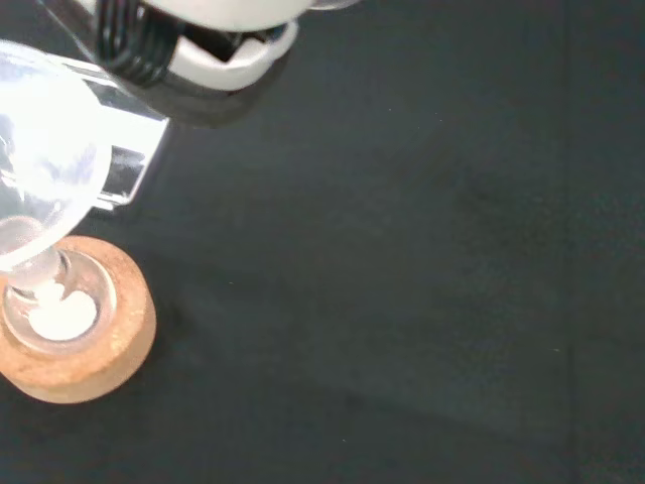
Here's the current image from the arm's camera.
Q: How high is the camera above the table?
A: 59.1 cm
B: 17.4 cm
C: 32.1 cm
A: C
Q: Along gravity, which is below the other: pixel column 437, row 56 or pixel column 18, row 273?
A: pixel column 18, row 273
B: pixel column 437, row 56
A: B
